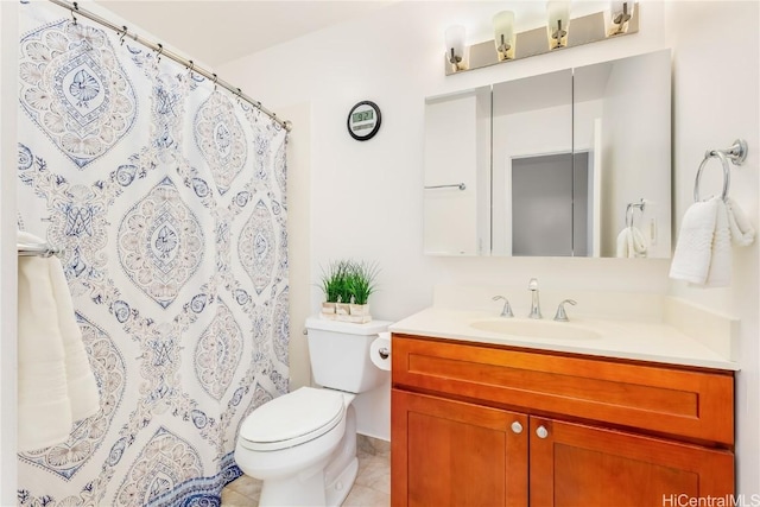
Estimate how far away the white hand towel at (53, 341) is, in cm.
59.6
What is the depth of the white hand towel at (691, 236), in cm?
88.1
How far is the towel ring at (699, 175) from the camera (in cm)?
86.8
